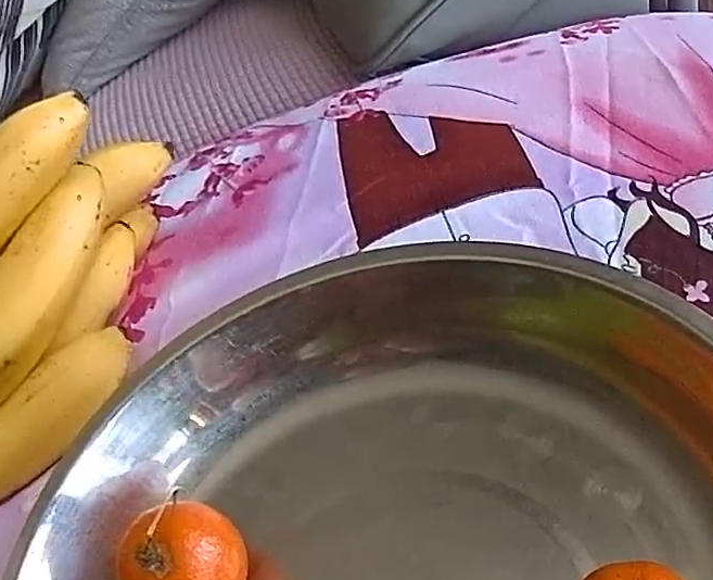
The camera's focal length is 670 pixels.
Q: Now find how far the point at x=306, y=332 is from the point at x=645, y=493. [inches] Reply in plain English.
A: Going straight from the point at x=645, y=493 to the point at x=306, y=332 covers 4.3 in.
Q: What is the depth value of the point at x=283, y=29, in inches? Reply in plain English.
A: The camera sees the point at x=283, y=29 at a depth of 18.3 in.
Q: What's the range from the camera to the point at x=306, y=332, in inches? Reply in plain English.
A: Looking through the camera, the point at x=306, y=332 is about 8.1 in away.
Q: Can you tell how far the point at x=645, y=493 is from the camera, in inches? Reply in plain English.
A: The distance between the camera and the point at x=645, y=493 comes out to 6.1 in.
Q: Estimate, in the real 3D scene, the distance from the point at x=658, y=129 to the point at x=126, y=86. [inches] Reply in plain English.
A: The distance from the point at x=658, y=129 to the point at x=126, y=86 is 14.9 in.
